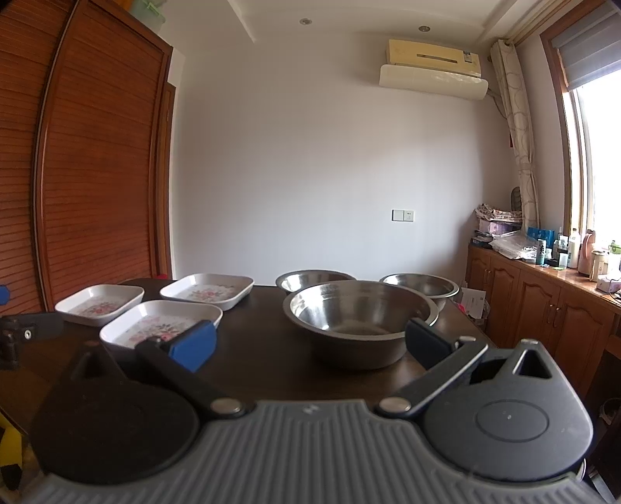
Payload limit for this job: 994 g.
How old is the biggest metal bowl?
I can't tell its age from the photo.
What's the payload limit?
The payload limit is 994 g.
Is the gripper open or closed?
It's open.
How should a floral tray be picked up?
Grip it gently by the rim and keep it level.
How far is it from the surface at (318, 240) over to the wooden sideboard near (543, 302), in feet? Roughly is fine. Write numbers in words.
Six feet
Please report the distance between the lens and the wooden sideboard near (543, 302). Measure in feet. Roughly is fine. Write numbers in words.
Four feet
